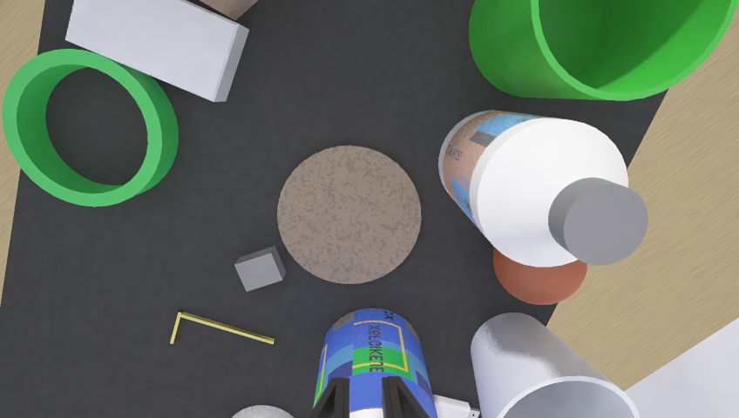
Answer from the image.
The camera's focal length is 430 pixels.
How much farther into the scene does the cup located at column 534, row 363 lie than the bottle located at column 543, row 188?
=> Roughly 0.078m
Estimate how far from the lens the spot at pixel column 7, row 16 is.
=> Roughly 0.259m
How far back from the lens is the ball located at column 538, row 279?
=> Roughly 0.252m
How far away from the viewer does the hex key located at column 213, row 324 sit?
=> Roughly 0.312m
Relative to the camera, is the can located at column 373, row 357 nearer than the coaster located at column 349, row 214? Return a boolean.
=> True
Which is farther out, the spot at pixel column 107, row 12 or the spot at pixel column 661, row 84?
=> The spot at pixel column 107, row 12
